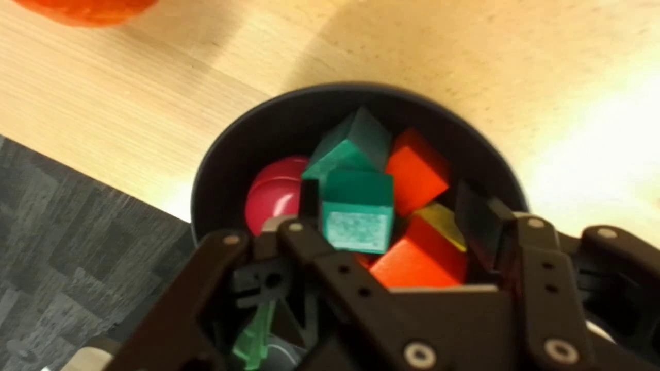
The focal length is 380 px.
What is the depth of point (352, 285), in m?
0.087
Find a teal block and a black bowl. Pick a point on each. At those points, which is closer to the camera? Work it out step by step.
Teal block: pixel (358, 191), depth ~ 18.0 cm
Black bowl: pixel (278, 132), depth ~ 21.7 cm
Compare the depths: 18.0 < 21.7
Closer: teal block
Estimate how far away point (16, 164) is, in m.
1.433
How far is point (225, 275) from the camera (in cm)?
10.0
